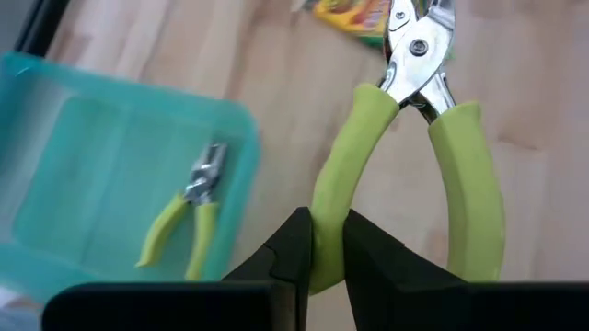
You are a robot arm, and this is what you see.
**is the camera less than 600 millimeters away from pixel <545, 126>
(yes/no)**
Yes.

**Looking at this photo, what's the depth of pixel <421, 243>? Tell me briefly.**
Estimated at 259 millimeters.

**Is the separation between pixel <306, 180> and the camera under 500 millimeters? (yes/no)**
Yes.

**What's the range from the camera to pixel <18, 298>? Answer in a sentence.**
It's roughly 292 millimeters from the lens.

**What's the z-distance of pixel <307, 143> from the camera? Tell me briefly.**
287 millimeters, roughly.

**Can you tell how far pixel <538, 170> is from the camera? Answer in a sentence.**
I'd say 258 millimeters.

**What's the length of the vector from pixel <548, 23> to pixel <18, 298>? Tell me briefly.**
Somewhere around 580 millimeters.

